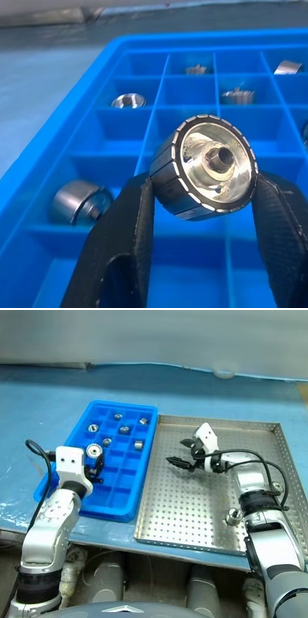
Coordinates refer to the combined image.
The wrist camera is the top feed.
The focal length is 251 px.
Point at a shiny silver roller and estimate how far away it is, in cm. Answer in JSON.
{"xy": [203, 167], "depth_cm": 9.2}
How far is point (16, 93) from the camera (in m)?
0.329
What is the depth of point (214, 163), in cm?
9.3
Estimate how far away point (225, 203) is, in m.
0.089
